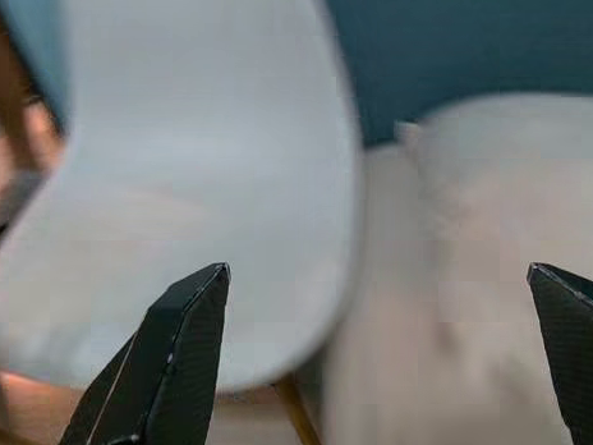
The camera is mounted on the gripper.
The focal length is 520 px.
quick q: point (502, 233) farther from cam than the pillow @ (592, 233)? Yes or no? Yes.
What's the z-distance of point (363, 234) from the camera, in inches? Approx. 24.9 in.
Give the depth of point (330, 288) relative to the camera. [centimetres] Approx. 54.7 cm.
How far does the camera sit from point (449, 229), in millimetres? Approx. 407 mm.
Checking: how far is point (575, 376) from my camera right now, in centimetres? Approx. 9.0 cm.
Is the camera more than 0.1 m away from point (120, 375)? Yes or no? No.
